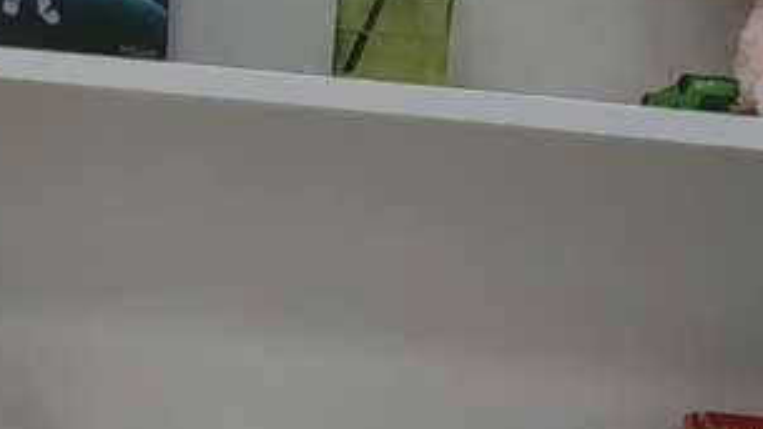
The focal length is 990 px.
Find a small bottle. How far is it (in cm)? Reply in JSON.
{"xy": [400, 46], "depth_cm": 74.2}
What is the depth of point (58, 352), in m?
0.844
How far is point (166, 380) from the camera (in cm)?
83.9
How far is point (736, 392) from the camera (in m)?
0.793
